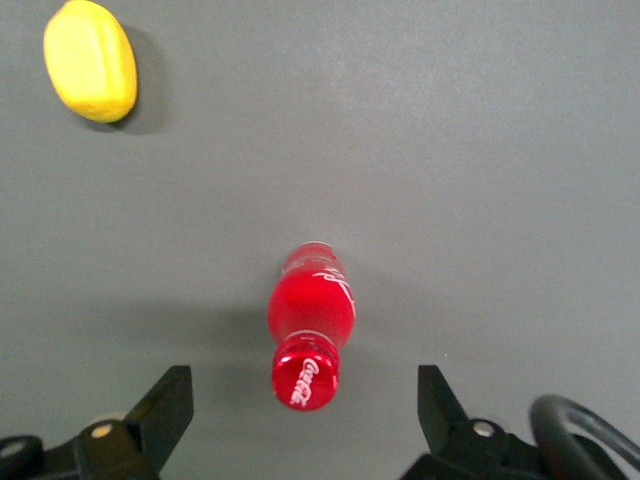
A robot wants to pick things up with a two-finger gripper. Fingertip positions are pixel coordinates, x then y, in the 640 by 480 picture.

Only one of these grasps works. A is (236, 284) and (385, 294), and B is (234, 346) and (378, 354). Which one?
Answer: B

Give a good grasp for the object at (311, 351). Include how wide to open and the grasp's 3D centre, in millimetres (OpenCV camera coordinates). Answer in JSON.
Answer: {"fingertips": [[253, 346], [360, 349]], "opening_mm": 49, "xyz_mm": [-8, 49, 175]}

